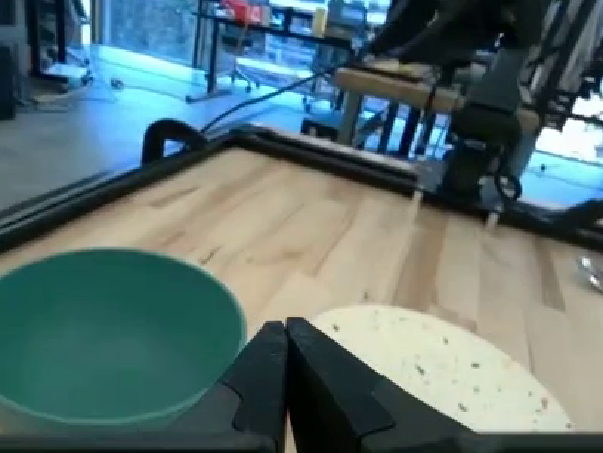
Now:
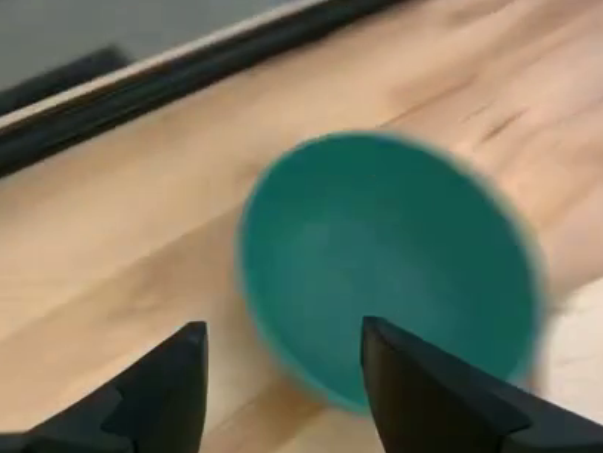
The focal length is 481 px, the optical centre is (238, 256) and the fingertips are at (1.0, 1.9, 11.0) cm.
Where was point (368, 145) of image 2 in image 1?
[81, 258]
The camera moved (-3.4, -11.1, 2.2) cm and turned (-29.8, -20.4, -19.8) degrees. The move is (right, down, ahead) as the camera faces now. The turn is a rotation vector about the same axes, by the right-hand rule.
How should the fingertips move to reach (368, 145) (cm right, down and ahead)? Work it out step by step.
Match in image 1: (81, 258)
Lens distortion: small
With the camera's turn undone = (81, 258) rotated by (29.8, 20.4, 19.8) degrees = (305, -39)
Shift in y = -39 − 145 = -184 px
Pixels from centre = -39 − 256 = -295 px
Depth = (focal length × move down − pixels from centre × move ahead) ÷ shift = (481 × (-11.1) − (-295) × 2.2) ÷ (-184) = (-5339.1 − (-649)) ÷ (-184) = -4690.1 ÷ (-184) = 25.5 cm
Right of the camera = (x − centre x) × depth ÷ focal length = (368 − 238) × 25.5 ÷ 481 = 6.9 cm
Down from the camera = (y − centre y) × depth ÷ focal length = (145 − 256) × 25.5 ÷ 481 = -5.9 cm
Offset = (right, down, depth) − fingertips = (6.9, -5.9, 25.5) − (1.0, 1.9, 11.0) = (5.9, -7.8, 14.5) cm
Between the fingers? no
